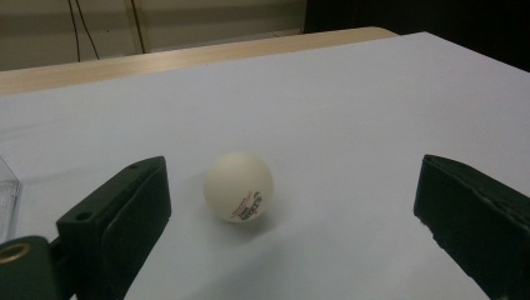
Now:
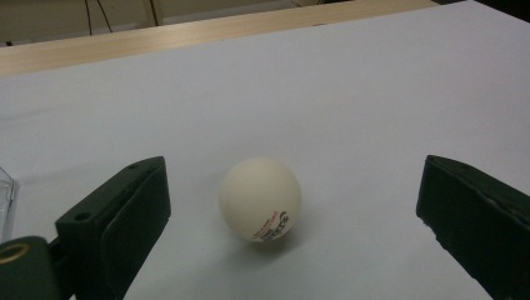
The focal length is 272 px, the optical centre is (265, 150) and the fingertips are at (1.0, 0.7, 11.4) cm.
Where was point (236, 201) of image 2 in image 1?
[216, 187]
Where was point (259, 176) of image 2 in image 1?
[236, 165]
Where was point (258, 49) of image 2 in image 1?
[239, 71]
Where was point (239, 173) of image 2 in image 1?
[220, 163]
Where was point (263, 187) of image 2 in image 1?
[239, 173]
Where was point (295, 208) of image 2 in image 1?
[268, 191]
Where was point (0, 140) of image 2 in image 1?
[4, 147]
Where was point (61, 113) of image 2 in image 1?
[59, 124]
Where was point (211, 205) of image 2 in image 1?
[198, 197]
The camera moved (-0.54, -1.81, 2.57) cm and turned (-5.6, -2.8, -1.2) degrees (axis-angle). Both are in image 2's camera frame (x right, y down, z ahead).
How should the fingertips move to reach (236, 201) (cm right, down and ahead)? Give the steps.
Match in image 1: (216, 187)
Lens distortion: small
With the camera's turn undone = (216, 187) rotated by (5.6, 2.8, 1.2) degrees = (229, 159)
Parallax in y = 159 − 201 = -42 px
Pixels from centre = 159 − 150 = 9 px
Depth = (focal length × move down − pixels from centre × move ahead) / parallax = (272 × (-1.81) − 9 × 2.57) / (-42) = (-492.32 − 23.13) / (-42) = -515.45 / (-42) = 12.3 cm
Right of the camera = (x − centre x) × depth / focal length = (236 − 265) × 12.3 / 272 = -1.3 cm
Down from the camera = (y − centre y) × depth / focal length = (201 − 150) × 12.3 / 272 = 2.3 cm
Offset = (right, down, depth) − fingertips = (-1.3, 2.3, 12.3) − (1.0, 0.7, 11.4) = (-2.3, 1.6, 0.9) cm
Would the fingertips close on that exact spot? no
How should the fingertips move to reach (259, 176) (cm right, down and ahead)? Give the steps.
Match in image 1: (236, 165)
Lens distortion: small
With the camera's turn undone = (236, 165) rotated by (5.6, 2.8, 1.2) degrees = (249, 138)
Parallax in y = 138 − 176 = -38 px
Pixels from centre = 138 − 150 = -12 px
Depth = (focal length × move down − pixels from centre × move ahead) / parallax = (272 × (-1.81) − (-12) × 2.57) / (-38) = (-492.32 − (-30.84)) / (-38) = -461.48 / (-38) = 12.1 cm
Right of the camera = (x − centre x) × depth / focal length = (259 − 265) × 12.1 / 272 = -0.3 cm
Down from the camera = (y − centre y) × depth / focal length = (176 − 150) × 12.1 / 272 = 1.2 cm
Offset = (right, down, depth) − fingertips = (-0.3, 1.2, 12.1) − (1.0, 0.7, 11.4) = (-1.3, 0.5, 0.7) cm
Would the fingertips close on that exact spot? maybe
